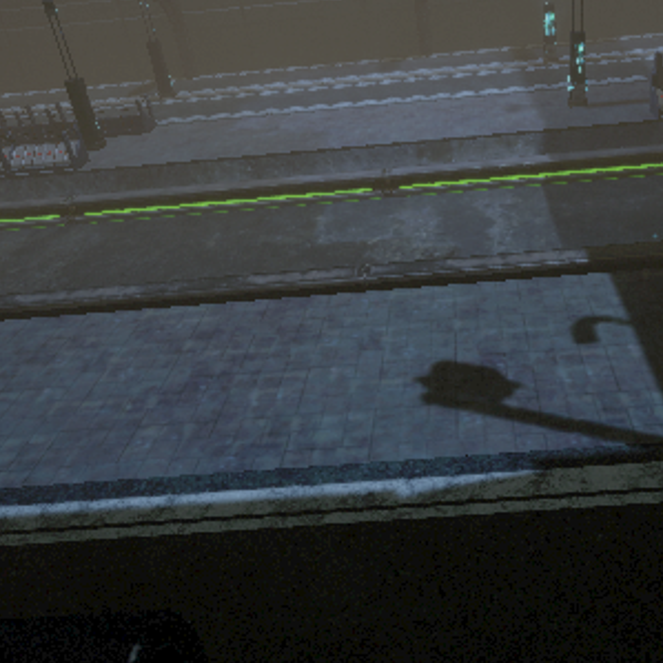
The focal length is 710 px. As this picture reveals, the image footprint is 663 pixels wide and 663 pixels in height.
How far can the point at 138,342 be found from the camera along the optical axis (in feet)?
46.7

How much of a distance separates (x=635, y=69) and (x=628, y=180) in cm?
987

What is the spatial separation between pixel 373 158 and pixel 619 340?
43.9 ft

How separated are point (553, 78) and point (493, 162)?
922cm

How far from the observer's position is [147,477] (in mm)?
10818

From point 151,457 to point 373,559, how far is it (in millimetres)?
4061

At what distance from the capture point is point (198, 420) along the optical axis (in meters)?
11.8

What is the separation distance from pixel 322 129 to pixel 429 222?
7.74 meters

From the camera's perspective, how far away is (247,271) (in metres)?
18.7

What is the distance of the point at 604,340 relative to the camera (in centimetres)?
1149

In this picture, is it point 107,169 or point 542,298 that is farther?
point 107,169

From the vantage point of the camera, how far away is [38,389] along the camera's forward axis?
44.1ft

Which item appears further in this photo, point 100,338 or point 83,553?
point 100,338

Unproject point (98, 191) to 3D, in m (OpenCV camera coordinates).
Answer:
(-7.50, -4.76, 24.84)

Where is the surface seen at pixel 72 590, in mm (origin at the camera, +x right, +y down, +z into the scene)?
(-2967, 3018, 9326)

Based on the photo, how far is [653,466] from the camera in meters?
8.94

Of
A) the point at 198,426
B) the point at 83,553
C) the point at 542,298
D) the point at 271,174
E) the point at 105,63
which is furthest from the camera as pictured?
the point at 105,63

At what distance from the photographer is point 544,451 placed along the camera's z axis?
960cm

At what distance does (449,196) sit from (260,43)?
19.7 metres

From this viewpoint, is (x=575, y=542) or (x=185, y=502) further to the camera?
(x=185, y=502)

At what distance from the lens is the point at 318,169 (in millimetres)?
23295

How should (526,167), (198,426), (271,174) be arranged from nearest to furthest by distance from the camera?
(198,426) < (526,167) < (271,174)

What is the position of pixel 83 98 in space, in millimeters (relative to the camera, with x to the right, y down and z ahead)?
(-8445, -8253, 25957)
